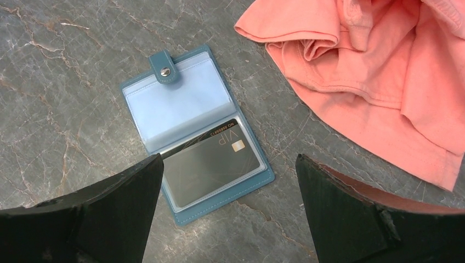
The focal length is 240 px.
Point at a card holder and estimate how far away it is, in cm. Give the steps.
Location: (192, 127)
Endpoints: (153, 55), (227, 202)
Span in pixels = sqrt((227 - 153)^2 + (202 - 55)^2) = 165 px
Real span ≈ 16.2 cm
Depth = focal length * real span / span in pixels = 240 * 16.2 / 165 = 23.6 cm
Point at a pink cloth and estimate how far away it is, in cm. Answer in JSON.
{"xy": [367, 55], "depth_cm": 21.5}
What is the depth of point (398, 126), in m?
0.23
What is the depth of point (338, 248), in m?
0.09
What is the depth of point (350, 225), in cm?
8.2
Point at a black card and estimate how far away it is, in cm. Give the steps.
Location: (215, 161)
Endpoints: (167, 184), (248, 141)
Span in pixels = sqrt((248 - 167)^2 + (184 - 141)^2) = 92 px
Real span ≈ 8.6 cm
Depth = focal length * real span / span in pixels = 240 * 8.6 / 92 = 22.4 cm
